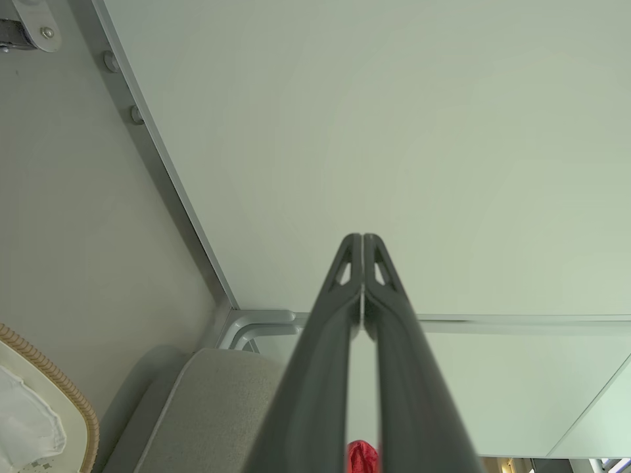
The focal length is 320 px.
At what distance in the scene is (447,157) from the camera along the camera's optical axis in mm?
550

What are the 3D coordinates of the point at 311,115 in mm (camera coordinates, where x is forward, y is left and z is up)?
(555, 6, 212)

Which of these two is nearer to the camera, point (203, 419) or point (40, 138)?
point (40, 138)

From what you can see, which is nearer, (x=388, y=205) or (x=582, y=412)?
(x=388, y=205)

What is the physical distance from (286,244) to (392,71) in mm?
437

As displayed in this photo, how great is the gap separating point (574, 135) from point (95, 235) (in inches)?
33.25

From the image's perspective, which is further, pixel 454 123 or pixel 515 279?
pixel 515 279

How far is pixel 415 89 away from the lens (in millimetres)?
490

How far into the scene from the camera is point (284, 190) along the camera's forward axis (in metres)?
0.667

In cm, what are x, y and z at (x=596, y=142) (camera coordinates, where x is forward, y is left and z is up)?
(46.9, -47.1, 15.8)

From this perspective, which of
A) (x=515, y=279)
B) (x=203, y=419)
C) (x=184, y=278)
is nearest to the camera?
(x=203, y=419)

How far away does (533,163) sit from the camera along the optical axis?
0.519 m

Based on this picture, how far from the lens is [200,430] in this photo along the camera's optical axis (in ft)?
1.844

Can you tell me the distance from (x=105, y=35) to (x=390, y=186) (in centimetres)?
59.0

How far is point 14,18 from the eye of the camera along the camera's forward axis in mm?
413

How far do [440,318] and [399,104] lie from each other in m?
0.593

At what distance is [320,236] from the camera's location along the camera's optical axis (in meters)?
0.730

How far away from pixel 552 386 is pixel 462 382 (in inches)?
11.53

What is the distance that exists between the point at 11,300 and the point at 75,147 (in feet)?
0.837

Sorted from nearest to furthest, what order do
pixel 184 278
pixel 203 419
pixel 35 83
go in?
pixel 35 83, pixel 203 419, pixel 184 278

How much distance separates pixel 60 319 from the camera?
0.538 meters

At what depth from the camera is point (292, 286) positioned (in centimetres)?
85.6

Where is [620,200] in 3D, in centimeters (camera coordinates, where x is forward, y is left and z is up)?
(52.3, -57.4, 6.7)
